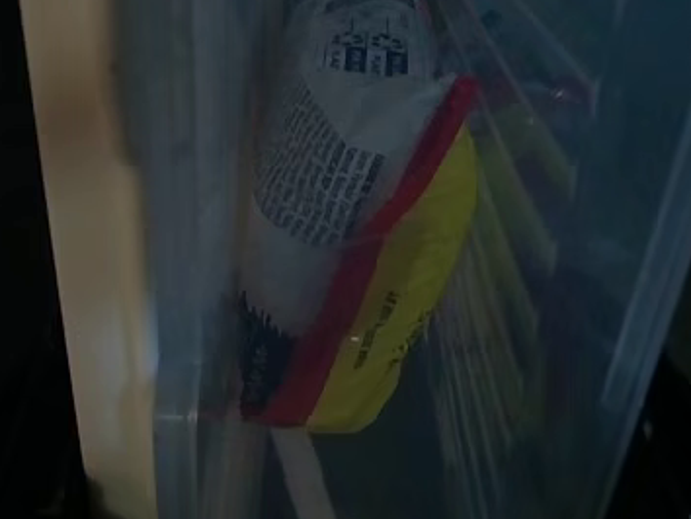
How far does point column 104, row 436 lie from the point of view of this shot in mm? Roughly is fine.
70 mm.
Which is the far one, point column 362, row 168 or point column 157, row 506?
Point column 362, row 168.
Less than 30 mm between the lens and point column 79, row 272? Reply YES or NO.
NO.
